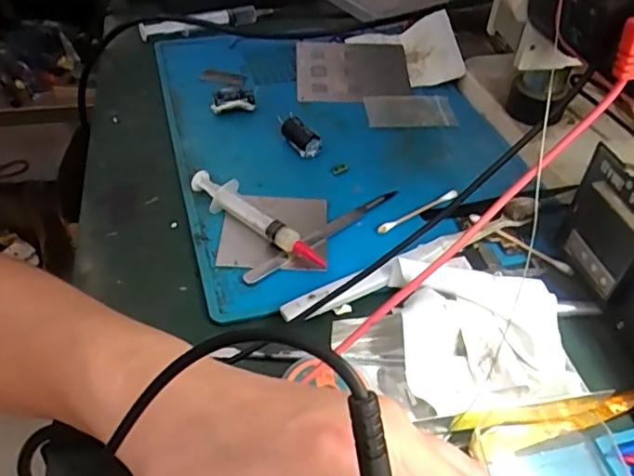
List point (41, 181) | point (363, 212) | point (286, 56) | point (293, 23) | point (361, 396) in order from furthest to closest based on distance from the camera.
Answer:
point (41, 181), point (293, 23), point (286, 56), point (363, 212), point (361, 396)

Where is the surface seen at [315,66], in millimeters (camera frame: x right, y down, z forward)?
(-1, -152, 502)

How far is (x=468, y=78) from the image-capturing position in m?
0.489

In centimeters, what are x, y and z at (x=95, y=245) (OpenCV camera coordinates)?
(-13.9, 0.5, 35.5)

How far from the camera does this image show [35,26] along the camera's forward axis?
0.958 meters

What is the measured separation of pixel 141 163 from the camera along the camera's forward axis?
0.420 metres

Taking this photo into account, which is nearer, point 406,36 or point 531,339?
point 531,339

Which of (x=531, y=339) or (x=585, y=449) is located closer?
(x=585, y=449)

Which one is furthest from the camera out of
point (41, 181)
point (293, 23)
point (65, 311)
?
point (41, 181)

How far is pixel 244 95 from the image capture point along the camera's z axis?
0.454 metres

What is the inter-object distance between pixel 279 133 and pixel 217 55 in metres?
0.144

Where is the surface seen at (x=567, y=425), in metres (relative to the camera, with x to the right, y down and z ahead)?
(0.121, 0.090, 0.274)

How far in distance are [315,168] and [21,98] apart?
728mm

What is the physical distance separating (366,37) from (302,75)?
0.084m

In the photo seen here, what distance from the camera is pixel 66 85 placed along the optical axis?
0.924 meters

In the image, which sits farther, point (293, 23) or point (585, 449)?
point (293, 23)

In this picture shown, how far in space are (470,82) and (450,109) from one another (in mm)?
38

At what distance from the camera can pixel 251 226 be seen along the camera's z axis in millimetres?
351

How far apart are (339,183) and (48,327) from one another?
0.225 metres

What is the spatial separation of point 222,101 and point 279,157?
2.95 inches

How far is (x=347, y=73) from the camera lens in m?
0.503

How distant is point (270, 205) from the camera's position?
38.6 cm

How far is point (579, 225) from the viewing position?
314 mm
